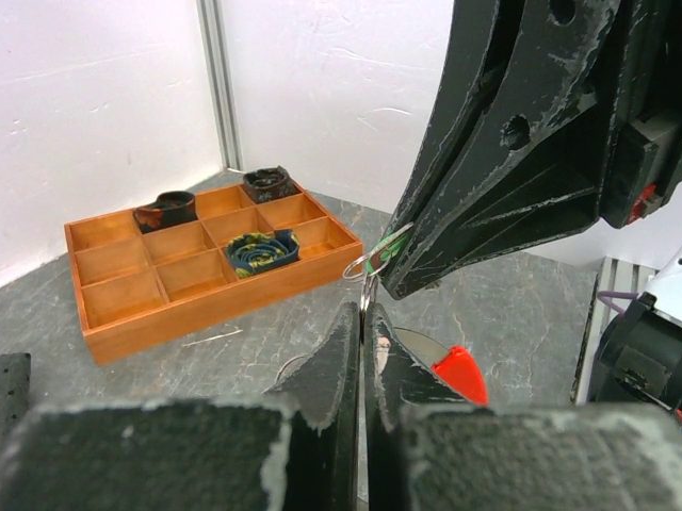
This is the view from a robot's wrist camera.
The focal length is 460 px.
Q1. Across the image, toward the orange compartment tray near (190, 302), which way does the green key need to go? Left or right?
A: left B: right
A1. A

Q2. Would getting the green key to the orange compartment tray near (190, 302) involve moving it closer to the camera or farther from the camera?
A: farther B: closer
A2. A

